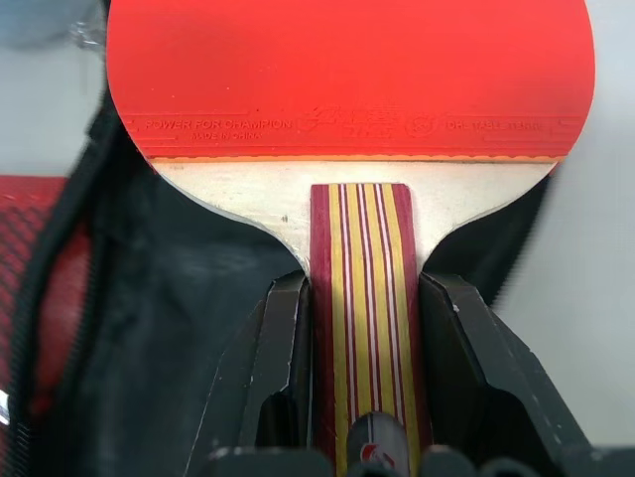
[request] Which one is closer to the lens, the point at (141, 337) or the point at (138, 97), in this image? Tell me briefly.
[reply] The point at (138, 97) is nearer the lens.
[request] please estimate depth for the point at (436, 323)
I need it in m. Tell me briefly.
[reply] The camera is 0.077 metres from the point at (436, 323).
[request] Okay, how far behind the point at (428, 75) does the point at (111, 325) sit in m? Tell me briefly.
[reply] 0.043 metres, approximately.
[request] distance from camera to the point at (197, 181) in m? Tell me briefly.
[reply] Looks like 0.104 metres.
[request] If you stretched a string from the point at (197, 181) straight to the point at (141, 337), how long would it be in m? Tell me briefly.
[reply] Estimated: 0.078 metres.
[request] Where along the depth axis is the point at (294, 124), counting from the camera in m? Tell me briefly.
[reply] Approximately 0.106 metres.
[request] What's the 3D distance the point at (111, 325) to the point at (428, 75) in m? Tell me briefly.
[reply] 0.142 metres
